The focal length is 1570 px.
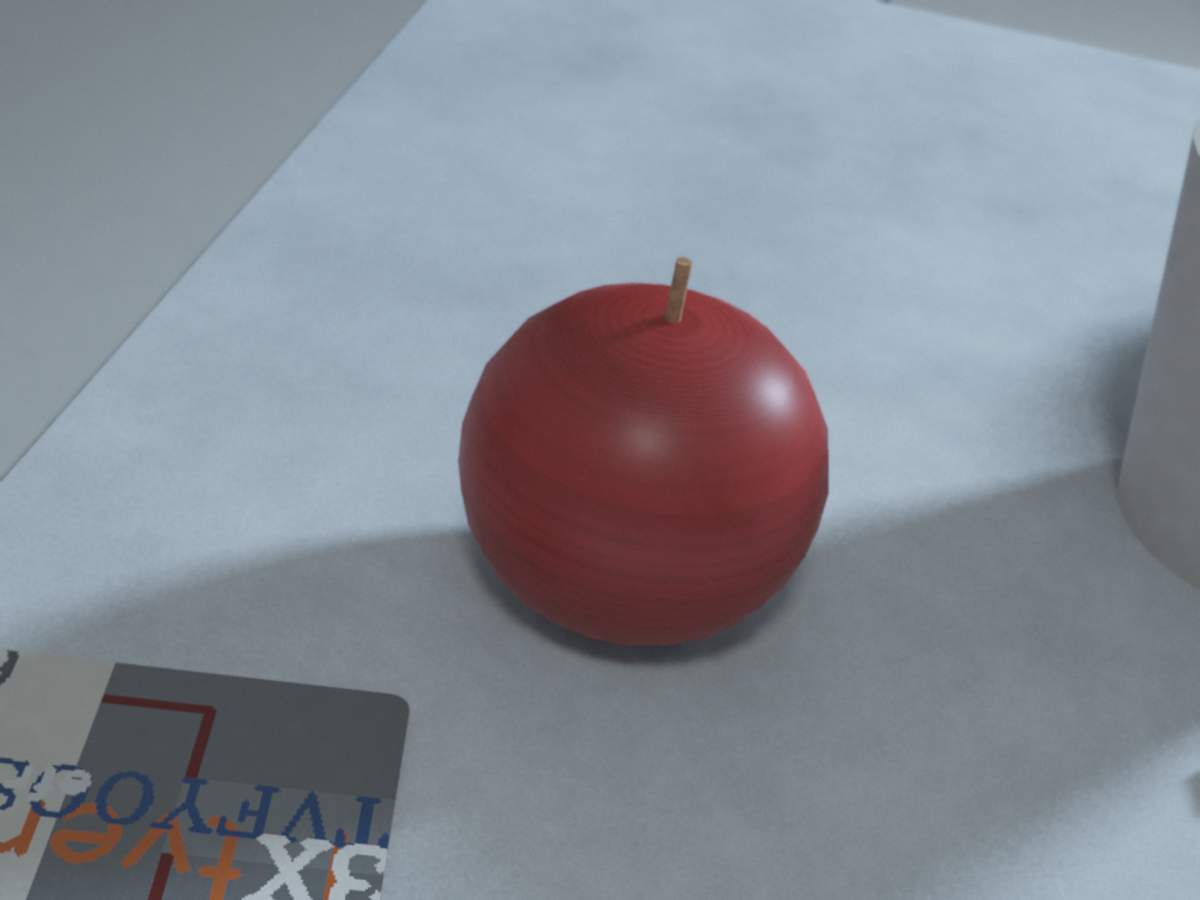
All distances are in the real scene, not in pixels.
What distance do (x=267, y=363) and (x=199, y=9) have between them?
72.98 inches

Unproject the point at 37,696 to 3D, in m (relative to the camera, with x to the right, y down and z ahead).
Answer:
(-0.084, 0.037, 0.233)

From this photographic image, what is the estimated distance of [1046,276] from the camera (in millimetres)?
390

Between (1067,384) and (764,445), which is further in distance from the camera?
(1067,384)

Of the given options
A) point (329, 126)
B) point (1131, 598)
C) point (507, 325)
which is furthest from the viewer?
point (329, 126)

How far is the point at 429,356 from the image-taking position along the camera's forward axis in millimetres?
322

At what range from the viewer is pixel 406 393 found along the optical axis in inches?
12.22

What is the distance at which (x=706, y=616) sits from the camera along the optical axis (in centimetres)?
24.0

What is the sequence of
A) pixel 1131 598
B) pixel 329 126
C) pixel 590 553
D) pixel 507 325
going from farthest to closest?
pixel 329 126, pixel 507 325, pixel 1131 598, pixel 590 553

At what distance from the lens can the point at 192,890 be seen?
0.688ft

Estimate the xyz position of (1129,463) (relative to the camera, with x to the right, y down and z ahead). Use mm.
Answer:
(104, 3, 308)

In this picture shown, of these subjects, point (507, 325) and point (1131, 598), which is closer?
point (1131, 598)

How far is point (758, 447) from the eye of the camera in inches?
9.10

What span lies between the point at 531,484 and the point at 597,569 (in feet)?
0.052

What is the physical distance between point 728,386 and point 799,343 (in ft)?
0.389

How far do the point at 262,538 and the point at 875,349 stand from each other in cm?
14.9

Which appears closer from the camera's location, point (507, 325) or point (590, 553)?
point (590, 553)

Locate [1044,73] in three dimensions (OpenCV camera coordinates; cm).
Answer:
(14.3, -12.1, 50.3)

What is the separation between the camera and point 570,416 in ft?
0.753

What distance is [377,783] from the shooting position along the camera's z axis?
0.229 m

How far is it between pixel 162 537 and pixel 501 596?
0.058 m

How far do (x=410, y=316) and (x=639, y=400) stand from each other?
11.6cm

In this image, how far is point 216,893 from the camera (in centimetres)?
21.0
